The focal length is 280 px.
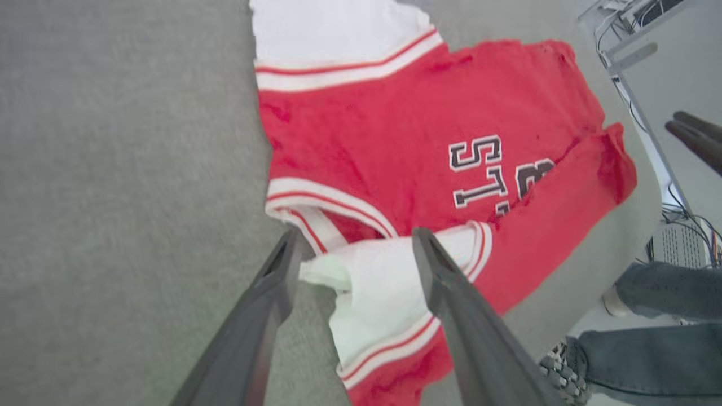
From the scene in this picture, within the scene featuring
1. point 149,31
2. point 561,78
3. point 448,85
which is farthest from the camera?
point 561,78

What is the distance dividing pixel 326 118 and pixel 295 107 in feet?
0.074

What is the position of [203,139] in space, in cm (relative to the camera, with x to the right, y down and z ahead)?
(-9.5, -3.3, 16.8)

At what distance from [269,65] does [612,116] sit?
0.470 meters

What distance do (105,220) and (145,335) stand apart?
0.208 ft

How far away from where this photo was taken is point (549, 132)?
307 millimetres

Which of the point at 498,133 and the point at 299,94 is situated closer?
the point at 299,94

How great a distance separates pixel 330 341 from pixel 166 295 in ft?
0.321

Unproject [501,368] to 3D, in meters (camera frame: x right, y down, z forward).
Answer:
(0.029, 0.035, 0.055)

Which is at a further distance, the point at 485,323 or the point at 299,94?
the point at 299,94

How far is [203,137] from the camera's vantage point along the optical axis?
168 millimetres

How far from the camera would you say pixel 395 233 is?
0.193m

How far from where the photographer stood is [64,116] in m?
0.146

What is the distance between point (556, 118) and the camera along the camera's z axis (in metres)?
0.319

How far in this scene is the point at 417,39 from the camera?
24.2 centimetres

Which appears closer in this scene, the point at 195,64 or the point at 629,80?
the point at 195,64

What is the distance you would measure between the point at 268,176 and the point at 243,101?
0.179ft

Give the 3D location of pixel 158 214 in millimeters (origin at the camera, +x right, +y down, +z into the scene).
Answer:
(-110, 11, 151)

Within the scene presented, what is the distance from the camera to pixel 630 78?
1025 mm

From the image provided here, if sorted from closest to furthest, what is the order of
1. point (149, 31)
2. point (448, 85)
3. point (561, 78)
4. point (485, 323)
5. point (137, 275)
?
point (485, 323)
point (137, 275)
point (149, 31)
point (448, 85)
point (561, 78)

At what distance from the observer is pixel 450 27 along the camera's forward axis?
0.285 metres

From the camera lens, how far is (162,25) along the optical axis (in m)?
0.179

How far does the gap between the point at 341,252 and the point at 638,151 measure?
0.499m
